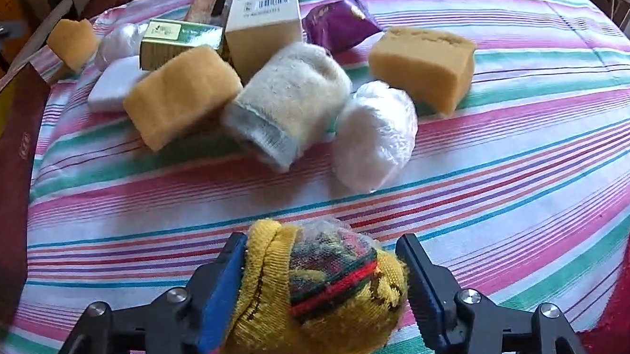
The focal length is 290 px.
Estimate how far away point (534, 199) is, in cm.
14.2
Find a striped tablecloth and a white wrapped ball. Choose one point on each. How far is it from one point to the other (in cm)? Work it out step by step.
Striped tablecloth: at (512, 161), depth: about 15.8 cm
White wrapped ball: at (376, 137), depth: about 14.1 cm
Offset across the image: about 9.5 cm
Depth offset = 15.8 - 14.1 = 1.7 cm
Distance = sqrt(offset across the image^2 + depth offset^2) = sqrt(9.5^2 + 1.7^2) = 9.7 cm
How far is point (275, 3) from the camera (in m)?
0.182
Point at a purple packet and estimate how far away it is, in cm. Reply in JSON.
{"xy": [343, 19], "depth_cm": 20.4}
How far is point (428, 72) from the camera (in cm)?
15.9
